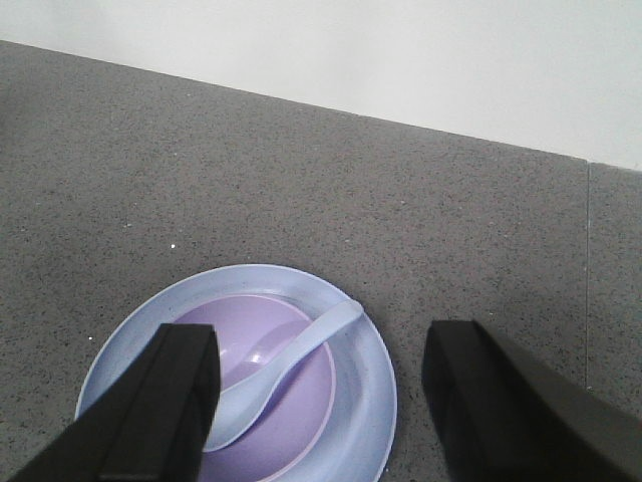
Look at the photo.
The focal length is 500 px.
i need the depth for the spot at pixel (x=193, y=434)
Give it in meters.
0.090 m
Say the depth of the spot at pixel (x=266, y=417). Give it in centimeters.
36.4 cm
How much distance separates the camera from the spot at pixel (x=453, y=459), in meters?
0.092 m
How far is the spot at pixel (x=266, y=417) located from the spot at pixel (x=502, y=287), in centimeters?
23.8 cm
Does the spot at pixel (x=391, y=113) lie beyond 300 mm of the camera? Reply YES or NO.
YES
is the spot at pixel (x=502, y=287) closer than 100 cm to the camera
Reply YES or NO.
YES
